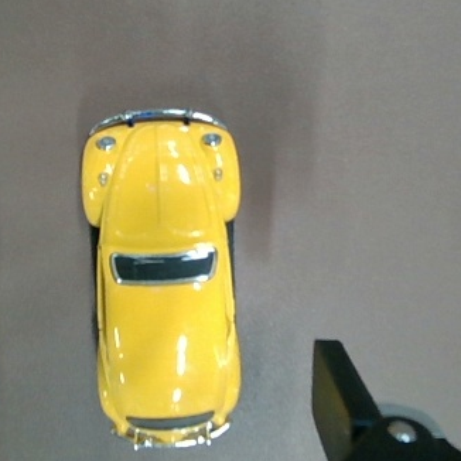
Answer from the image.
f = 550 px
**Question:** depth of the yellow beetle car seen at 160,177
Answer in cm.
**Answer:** 14.9 cm from the camera.

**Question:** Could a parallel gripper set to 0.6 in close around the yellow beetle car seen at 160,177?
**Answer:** No.

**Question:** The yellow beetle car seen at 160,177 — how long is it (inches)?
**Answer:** About 4.0 in.

